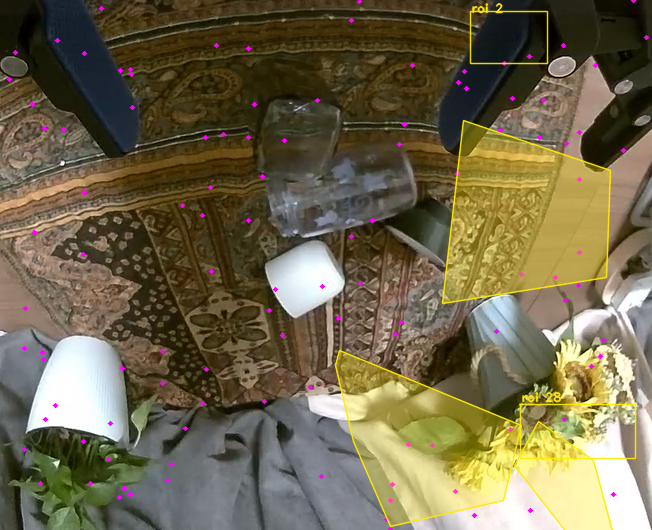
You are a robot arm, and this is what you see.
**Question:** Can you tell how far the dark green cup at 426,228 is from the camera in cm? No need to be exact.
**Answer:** about 40 cm

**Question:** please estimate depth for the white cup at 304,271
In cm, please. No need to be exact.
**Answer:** about 41 cm

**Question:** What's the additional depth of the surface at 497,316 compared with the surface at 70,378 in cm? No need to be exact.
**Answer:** about 15 cm

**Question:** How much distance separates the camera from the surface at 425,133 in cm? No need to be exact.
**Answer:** about 37 cm

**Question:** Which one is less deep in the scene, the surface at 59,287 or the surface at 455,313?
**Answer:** the surface at 59,287

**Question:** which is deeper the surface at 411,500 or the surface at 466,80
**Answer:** the surface at 411,500

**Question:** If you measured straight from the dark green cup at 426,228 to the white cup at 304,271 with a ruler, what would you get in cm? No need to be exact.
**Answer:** about 13 cm

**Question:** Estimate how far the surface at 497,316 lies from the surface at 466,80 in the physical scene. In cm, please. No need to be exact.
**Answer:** about 54 cm

